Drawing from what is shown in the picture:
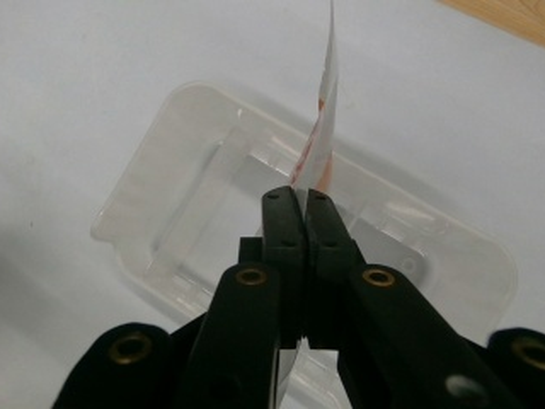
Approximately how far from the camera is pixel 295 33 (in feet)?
1.12

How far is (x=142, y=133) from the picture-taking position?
1.100ft

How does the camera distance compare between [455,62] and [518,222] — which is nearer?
[518,222]

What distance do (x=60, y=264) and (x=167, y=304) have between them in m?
0.10

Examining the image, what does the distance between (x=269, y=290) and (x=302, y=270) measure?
1.5 cm

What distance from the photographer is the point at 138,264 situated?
0.32 m

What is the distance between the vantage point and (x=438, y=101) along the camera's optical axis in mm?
326

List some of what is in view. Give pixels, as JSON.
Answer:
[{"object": "clear plastic container", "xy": [181, 195]}]

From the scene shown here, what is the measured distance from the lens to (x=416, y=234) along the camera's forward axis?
0.949 feet

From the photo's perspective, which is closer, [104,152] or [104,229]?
[104,229]

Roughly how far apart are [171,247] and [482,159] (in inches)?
10.86

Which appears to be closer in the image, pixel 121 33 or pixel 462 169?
pixel 462 169

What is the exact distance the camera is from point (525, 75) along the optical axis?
32.6 centimetres

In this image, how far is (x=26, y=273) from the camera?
0.32 meters

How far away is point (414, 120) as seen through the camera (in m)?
0.32

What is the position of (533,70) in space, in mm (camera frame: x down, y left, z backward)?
(-116, -226, -326)

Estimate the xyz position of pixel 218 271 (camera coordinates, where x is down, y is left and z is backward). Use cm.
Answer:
(5.7, 4.6, -31.5)

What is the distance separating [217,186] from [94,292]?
14.1cm
